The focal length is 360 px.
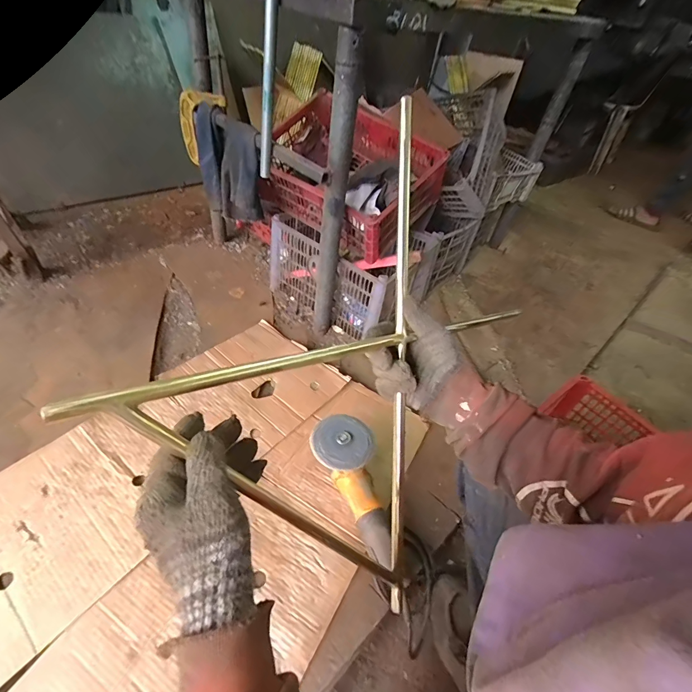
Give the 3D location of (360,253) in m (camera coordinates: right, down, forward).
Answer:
(0.036, -0.237, 0.927)

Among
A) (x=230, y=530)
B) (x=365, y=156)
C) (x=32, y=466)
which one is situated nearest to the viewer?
(x=230, y=530)

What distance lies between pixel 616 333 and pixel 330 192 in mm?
1060

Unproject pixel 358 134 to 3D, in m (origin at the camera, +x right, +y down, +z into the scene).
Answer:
(0.034, -0.570, 0.973)

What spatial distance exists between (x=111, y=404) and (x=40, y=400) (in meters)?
0.70

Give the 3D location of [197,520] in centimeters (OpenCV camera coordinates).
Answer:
(-10.8, 12.7, 26.3)

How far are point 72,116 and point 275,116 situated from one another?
2.863 feet

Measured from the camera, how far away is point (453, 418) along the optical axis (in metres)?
0.45

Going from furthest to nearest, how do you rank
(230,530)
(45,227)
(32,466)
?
(45,227) > (32,466) > (230,530)

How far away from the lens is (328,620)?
57.4cm

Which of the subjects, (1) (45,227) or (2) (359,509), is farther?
(1) (45,227)

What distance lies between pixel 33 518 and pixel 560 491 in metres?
0.82

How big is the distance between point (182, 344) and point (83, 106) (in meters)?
0.99

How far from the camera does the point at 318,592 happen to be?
0.60 meters

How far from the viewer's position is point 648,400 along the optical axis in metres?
1.07

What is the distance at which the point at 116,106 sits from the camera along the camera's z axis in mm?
1302

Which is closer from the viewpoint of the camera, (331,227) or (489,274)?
(331,227)

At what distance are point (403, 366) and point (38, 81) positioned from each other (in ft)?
5.12

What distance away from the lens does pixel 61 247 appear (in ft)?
3.78

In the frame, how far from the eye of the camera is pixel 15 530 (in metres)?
0.61

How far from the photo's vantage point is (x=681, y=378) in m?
1.13

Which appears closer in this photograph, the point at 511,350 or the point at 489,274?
the point at 511,350

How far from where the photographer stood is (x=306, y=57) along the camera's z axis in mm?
1646
